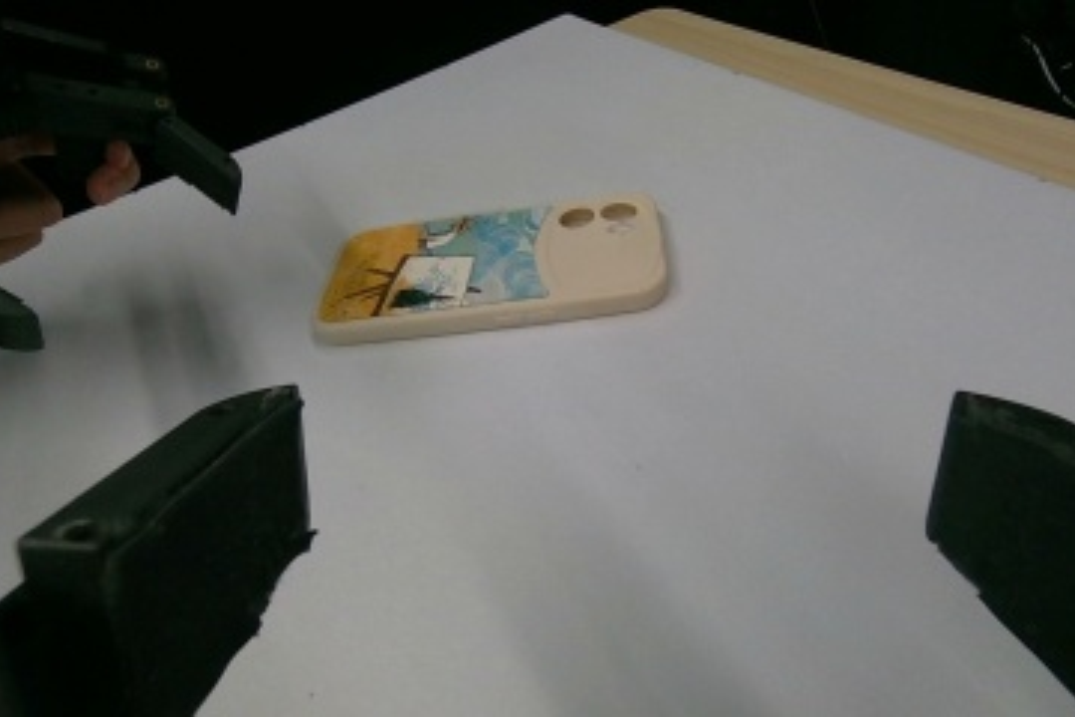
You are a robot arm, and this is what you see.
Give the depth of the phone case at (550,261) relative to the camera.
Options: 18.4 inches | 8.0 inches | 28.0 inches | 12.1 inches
12.1 inches
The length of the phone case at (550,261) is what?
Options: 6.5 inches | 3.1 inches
6.5 inches
